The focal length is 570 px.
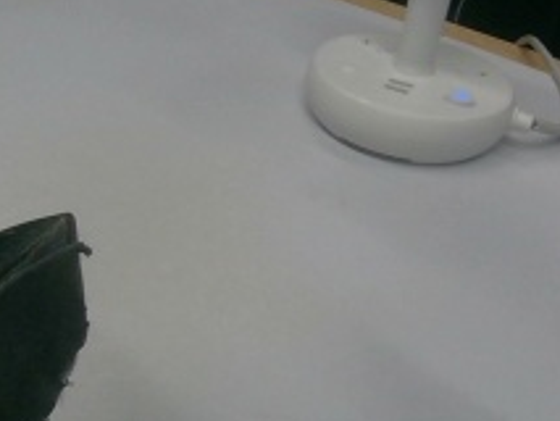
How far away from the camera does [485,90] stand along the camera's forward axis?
304mm

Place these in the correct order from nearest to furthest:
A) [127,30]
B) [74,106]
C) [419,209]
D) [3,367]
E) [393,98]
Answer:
[3,367] → [419,209] → [393,98] → [74,106] → [127,30]

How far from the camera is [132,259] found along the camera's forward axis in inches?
8.81

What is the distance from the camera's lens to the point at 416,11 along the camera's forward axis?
29.3 centimetres

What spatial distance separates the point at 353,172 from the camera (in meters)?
0.286

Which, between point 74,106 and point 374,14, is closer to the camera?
point 74,106

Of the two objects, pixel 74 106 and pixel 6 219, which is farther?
pixel 74 106

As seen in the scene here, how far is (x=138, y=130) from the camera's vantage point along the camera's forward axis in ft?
0.983

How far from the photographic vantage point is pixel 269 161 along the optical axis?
0.287 meters

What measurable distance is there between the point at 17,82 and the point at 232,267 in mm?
191

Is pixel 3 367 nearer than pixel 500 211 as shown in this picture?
Yes

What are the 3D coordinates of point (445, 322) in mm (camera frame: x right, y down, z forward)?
(62, 42, 211)

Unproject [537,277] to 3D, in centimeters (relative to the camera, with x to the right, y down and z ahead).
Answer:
(10.8, 2.8, 23.5)

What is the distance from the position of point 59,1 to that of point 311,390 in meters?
0.376

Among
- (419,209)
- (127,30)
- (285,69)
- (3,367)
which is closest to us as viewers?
(3,367)

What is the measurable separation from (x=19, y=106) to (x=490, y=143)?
0.249 m

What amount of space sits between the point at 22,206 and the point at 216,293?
0.096 metres

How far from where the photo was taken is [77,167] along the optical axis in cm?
26.8

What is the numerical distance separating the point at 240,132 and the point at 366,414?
172mm

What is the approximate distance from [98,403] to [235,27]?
318 mm

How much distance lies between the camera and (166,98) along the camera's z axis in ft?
1.076

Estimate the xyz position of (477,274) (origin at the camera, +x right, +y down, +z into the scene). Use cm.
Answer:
(8.1, 2.6, 23.2)

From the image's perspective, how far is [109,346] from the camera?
19.1 centimetres
